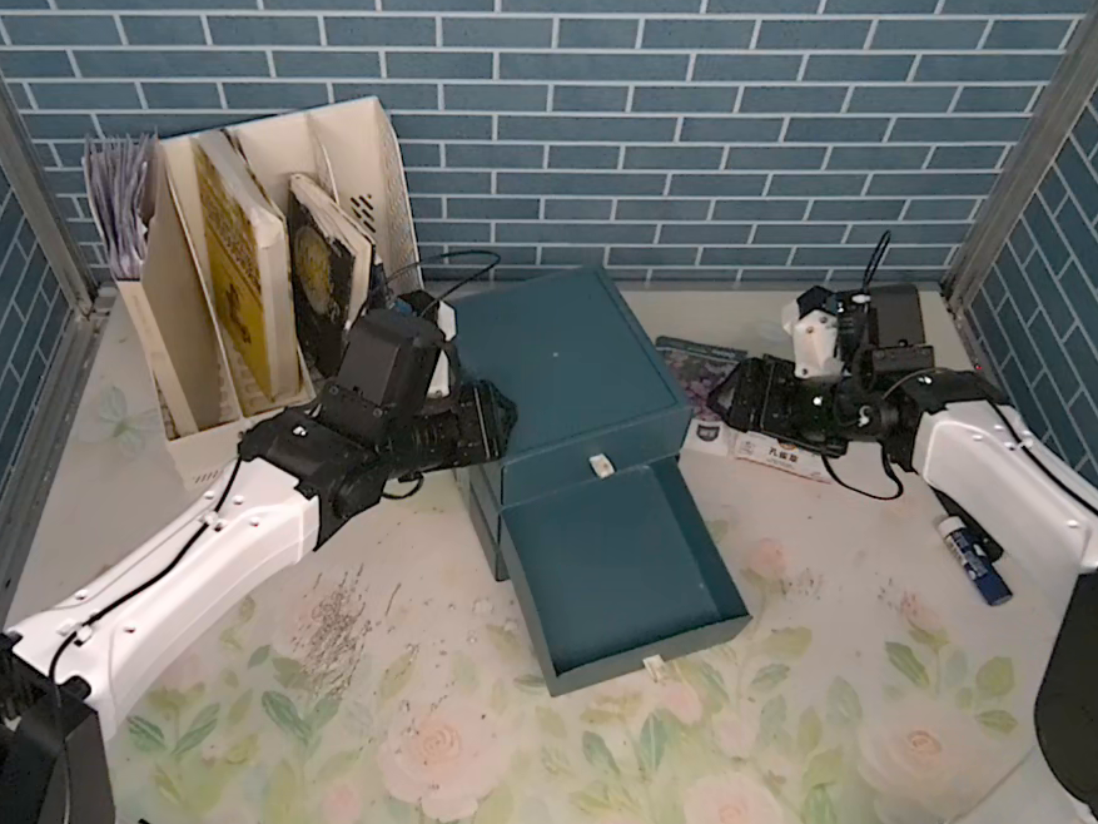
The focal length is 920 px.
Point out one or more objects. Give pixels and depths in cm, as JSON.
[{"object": "yellow cover book", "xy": [256, 277], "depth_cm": 95.7}, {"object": "dark sunflower cover book", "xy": [331, 253], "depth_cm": 100.3}, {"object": "small blue white tube", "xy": [977, 562], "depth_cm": 96.4}, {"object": "purple striped folder", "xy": [120, 168], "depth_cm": 92.5}]
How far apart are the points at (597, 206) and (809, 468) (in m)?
0.413
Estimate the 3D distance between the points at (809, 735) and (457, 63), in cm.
77.7
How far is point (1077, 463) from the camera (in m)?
1.043
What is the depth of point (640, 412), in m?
0.825
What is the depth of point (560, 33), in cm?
99.3
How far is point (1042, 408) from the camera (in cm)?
111.4
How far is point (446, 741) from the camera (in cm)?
86.1
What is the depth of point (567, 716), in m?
0.876
